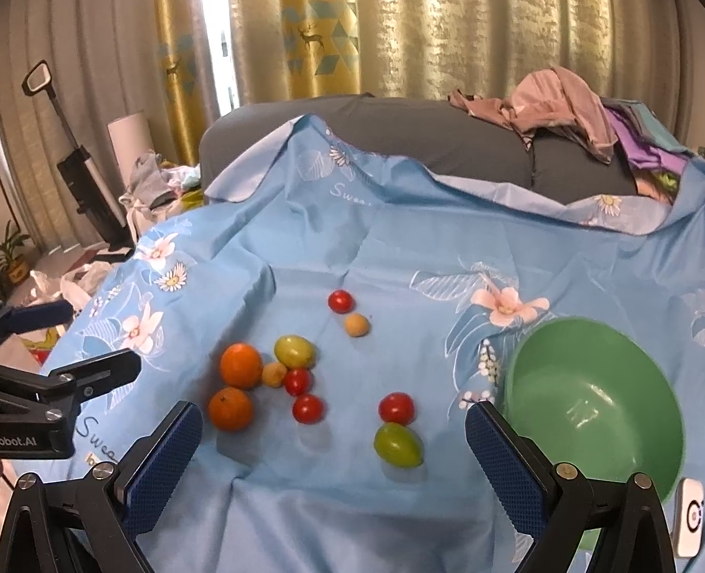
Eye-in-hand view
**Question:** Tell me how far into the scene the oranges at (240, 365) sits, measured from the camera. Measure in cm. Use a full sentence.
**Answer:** Seen from the camera, the oranges at (240, 365) lies at a depth of 28.6 centimetres.

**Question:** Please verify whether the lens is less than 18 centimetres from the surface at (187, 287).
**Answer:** no

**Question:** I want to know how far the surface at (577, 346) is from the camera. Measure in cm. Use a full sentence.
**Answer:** The z-distance from the camera to the surface at (577, 346) is 26.3 centimetres.

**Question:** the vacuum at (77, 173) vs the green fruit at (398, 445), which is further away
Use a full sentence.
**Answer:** In this photo, of the vacuum at (77, 173) and the green fruit at (398, 445), the more distant one is the vacuum.

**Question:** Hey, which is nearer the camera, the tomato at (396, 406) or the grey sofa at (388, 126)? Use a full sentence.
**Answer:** Of the two, the tomato at (396, 406) and the grey sofa at (388, 126), the one nearest the camera is the tomato.

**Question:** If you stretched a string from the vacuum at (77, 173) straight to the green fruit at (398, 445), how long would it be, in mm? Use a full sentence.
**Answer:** Between the vacuum at (77, 173) and the green fruit at (398, 445), the distance is 1466 millimetres.

